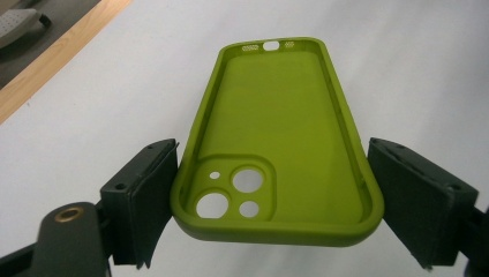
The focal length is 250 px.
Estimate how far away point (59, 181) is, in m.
0.25
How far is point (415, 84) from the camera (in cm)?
21.6
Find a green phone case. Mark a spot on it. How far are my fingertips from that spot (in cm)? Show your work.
Where the fingertips would meet: pixel (266, 154), depth ~ 11.4 cm
Green phone case: pixel (277, 144), depth ~ 10.5 cm
Forward = object depth - fingertip depth = 10.5 - 11.4 = -0.9 cm
Right of the fingertips ~ 0.4 cm
Down from the fingertips ~ -0.5 cm
Straight-line distance = sqrt(forward**2 + right**2 + down**2) = sqrt((-0.9)**2 + 0.4**2 + (-0.5)**2) = 1.1 cm
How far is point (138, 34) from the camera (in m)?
0.32
